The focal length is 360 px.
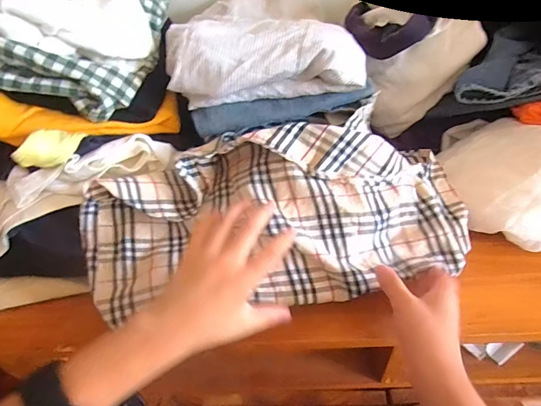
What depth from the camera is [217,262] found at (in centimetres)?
27.9

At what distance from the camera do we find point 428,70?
481 millimetres

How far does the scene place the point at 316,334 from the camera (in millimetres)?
368

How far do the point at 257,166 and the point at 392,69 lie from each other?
0.877 ft

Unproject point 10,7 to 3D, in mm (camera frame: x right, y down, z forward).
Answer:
(-241, -181, 332)

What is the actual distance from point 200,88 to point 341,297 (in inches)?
10.10

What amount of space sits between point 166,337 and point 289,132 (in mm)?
211

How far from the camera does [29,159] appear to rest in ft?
1.139

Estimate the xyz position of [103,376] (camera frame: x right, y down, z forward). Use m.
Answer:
(-0.109, 0.114, 0.234)

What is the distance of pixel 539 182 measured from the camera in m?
0.378

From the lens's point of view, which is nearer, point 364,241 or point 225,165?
point 364,241

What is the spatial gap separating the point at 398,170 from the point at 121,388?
1.018 feet

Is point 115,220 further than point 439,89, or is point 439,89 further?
point 439,89

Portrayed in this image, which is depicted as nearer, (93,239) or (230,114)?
(93,239)

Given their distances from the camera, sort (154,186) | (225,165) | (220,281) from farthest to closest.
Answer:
1. (225,165)
2. (154,186)
3. (220,281)

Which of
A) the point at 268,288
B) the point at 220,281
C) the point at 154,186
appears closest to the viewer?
the point at 220,281

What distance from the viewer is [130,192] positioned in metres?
0.349

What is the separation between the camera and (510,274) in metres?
0.380

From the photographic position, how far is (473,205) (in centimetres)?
40.1

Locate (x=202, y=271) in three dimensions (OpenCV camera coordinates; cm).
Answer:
(-5.2, 5.3, 27.6)

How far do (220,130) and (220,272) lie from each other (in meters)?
0.181

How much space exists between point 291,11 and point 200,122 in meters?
0.261

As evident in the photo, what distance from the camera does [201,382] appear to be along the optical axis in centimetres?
51.3
